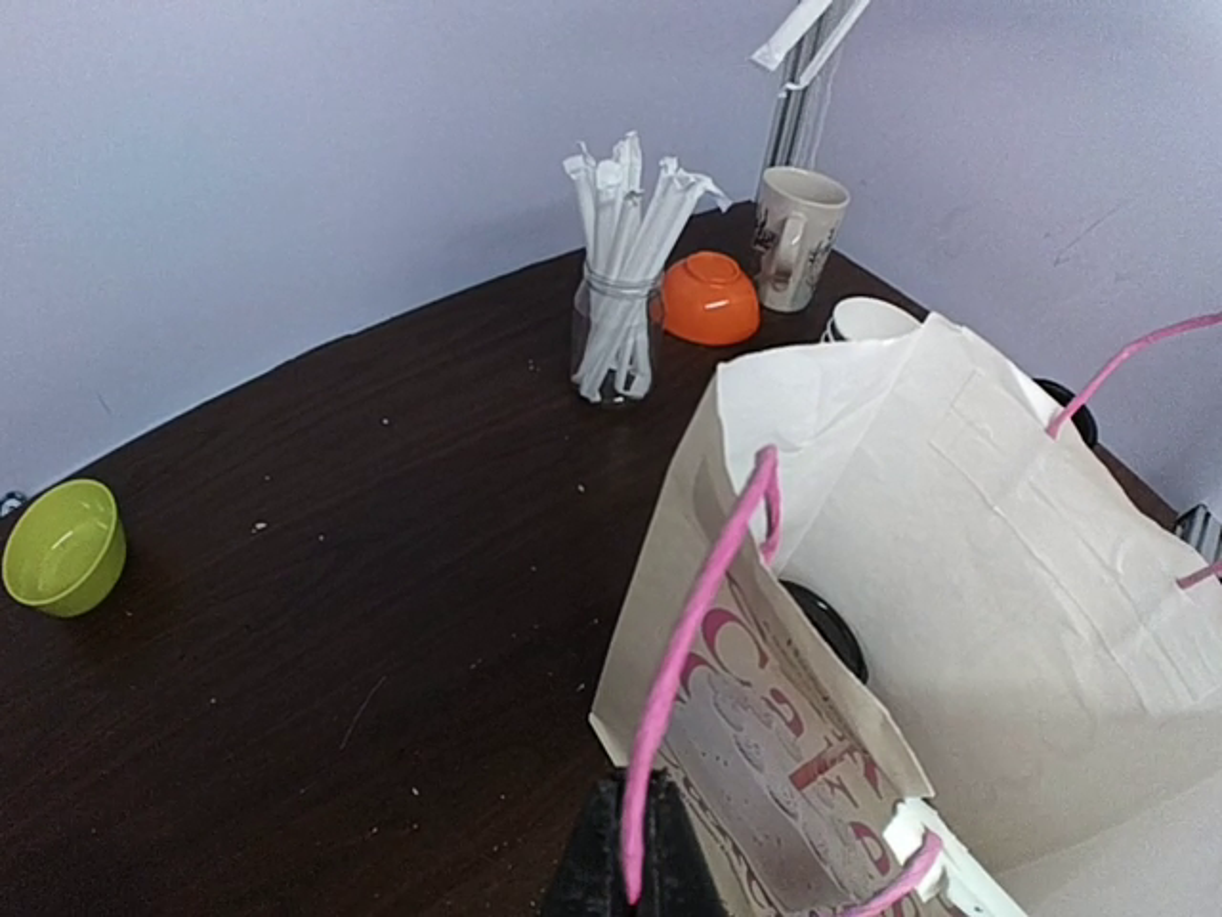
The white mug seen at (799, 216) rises 5.5 inches from the tabletop.
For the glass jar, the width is 2.8 inches.
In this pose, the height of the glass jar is 4.6 inches.
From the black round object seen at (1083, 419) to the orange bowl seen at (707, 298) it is 15.4 inches.
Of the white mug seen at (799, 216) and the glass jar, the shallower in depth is the glass jar.
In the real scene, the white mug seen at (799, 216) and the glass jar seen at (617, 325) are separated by 9.1 inches, point to point.
